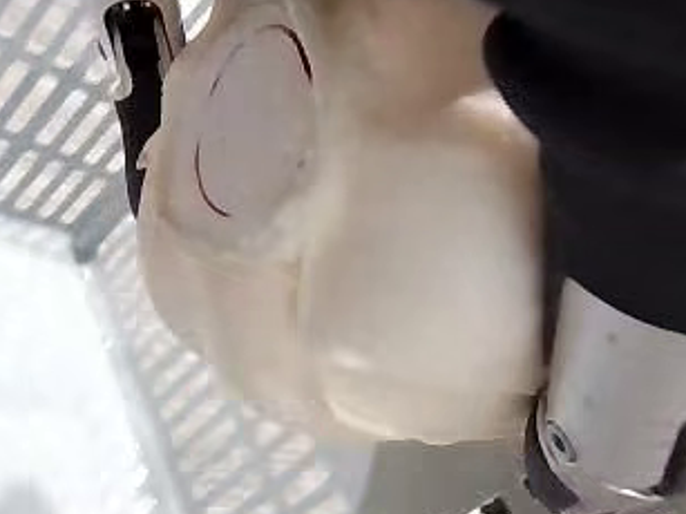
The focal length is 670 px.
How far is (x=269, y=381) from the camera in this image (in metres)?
0.098

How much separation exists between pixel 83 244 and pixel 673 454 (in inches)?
12.72

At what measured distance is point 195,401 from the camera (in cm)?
31.3

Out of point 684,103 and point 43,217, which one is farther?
point 43,217

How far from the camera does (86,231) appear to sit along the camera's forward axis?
347 mm

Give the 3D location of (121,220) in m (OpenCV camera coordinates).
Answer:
(-0.115, -0.019, 0.348)

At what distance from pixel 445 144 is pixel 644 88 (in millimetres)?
26

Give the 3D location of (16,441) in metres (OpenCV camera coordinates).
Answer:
(-0.128, 0.072, 0.266)

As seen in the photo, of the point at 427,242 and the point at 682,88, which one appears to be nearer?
the point at 682,88

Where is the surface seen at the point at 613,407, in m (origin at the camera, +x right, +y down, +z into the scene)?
(0.031, 0.017, 0.078)

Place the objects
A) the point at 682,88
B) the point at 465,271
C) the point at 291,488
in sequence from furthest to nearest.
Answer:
the point at 291,488
the point at 465,271
the point at 682,88

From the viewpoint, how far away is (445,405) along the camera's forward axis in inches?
3.46

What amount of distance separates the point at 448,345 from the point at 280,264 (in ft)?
0.081

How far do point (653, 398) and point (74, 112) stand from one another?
0.933 ft

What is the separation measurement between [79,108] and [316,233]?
0.817 ft

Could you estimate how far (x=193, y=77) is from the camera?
4.07 inches

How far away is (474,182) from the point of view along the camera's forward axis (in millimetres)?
77

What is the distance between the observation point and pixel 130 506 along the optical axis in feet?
0.926

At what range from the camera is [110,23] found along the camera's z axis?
137mm

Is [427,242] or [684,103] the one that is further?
[427,242]

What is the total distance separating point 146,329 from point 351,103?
0.907 feet

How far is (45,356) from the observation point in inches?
11.71

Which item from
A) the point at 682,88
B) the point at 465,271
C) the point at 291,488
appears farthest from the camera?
the point at 291,488
